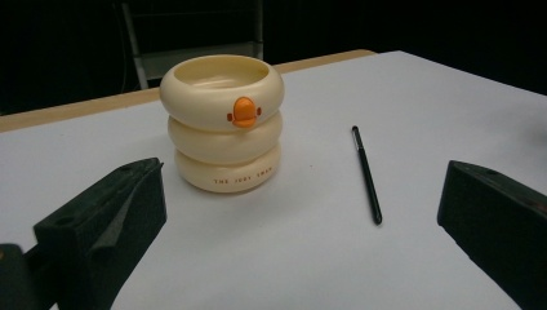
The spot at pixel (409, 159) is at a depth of 12 in.
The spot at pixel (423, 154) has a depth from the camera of 13 in.
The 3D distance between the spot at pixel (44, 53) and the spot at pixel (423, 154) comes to 66 in.
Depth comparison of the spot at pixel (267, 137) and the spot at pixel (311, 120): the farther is the spot at pixel (311, 120).
